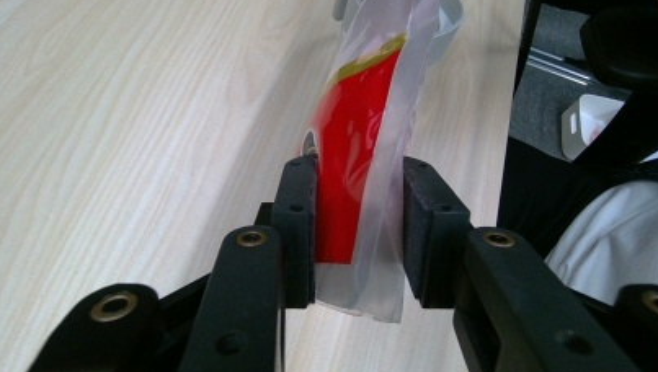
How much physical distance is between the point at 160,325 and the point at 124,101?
30.4 cm

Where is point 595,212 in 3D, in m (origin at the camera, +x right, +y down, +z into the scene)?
(0.281, 0.028, 0.368)

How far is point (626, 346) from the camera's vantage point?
0.06 metres

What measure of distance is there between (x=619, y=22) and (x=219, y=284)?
453 mm

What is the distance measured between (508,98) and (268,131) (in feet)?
0.81

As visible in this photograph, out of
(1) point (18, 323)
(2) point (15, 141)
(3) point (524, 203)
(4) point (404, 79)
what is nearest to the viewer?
(4) point (404, 79)

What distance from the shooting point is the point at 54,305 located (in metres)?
0.25

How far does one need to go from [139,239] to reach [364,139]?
0.24m

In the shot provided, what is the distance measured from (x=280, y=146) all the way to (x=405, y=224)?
227 millimetres

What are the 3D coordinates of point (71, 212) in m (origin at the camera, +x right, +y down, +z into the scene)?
(-0.197, 0.021, 0.271)

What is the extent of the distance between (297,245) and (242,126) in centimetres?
24.9

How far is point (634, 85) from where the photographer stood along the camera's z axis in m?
0.33

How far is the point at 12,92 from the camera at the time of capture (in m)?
0.30

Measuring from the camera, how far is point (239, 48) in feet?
1.13

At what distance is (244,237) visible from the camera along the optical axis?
7.8 cm

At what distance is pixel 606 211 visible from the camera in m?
0.36

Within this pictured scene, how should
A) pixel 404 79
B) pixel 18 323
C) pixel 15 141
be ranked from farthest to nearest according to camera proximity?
1. pixel 15 141
2. pixel 18 323
3. pixel 404 79

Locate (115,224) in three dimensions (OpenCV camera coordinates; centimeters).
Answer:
(-16.3, 2.9, 27.1)

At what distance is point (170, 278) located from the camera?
0.26 m

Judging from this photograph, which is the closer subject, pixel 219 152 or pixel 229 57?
pixel 219 152

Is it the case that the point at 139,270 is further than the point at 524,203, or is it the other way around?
the point at 524,203

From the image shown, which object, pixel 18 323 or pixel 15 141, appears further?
pixel 15 141

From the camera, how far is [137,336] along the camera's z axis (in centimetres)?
5.4
